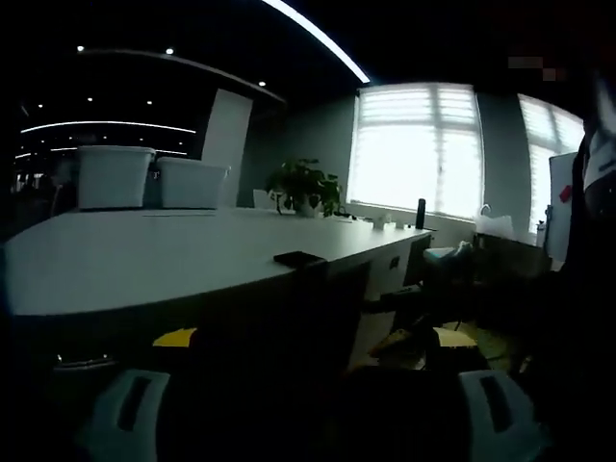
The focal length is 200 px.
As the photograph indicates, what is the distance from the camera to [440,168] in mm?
1909

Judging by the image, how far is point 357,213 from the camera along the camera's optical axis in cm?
255.7

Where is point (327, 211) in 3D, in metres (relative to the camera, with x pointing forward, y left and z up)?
(1.124, -0.074, 0.129)

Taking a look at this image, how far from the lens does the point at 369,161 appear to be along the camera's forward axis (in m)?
2.467

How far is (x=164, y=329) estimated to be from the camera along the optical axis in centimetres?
10.7

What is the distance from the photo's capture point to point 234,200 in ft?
10.247

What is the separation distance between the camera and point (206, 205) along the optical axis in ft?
3.060

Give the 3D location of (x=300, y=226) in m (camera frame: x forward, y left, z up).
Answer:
(0.624, 0.042, 0.024)

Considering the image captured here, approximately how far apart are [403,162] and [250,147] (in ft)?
10.490

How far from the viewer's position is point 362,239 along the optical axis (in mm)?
508

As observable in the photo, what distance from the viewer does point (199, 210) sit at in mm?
856

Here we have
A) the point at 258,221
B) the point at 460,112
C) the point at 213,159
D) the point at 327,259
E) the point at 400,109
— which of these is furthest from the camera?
the point at 213,159

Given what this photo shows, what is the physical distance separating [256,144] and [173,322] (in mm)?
4358

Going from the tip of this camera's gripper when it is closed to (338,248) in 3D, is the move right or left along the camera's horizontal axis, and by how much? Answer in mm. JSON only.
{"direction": "right", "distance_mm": 45}

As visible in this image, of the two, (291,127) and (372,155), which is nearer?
(372,155)

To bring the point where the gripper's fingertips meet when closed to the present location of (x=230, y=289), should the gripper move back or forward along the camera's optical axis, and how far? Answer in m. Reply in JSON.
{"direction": "forward", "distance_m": 0.033}

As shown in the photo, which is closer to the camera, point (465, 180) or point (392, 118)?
point (465, 180)

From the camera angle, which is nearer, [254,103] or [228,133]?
[228,133]

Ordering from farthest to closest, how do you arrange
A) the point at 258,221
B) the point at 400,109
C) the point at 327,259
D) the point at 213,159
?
the point at 213,159, the point at 400,109, the point at 258,221, the point at 327,259

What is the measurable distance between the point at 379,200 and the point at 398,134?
91.5 centimetres

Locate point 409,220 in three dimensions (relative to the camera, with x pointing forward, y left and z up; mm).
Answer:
(2125, -1081, 153)

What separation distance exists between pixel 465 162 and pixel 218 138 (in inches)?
133.72

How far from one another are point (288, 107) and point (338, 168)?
5.856ft

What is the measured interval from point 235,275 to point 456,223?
229.9 centimetres

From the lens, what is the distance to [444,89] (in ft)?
5.569

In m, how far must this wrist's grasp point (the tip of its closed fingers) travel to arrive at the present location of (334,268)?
0.164

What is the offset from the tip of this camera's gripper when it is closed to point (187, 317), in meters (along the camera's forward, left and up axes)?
(0.000, 0.096, -0.013)
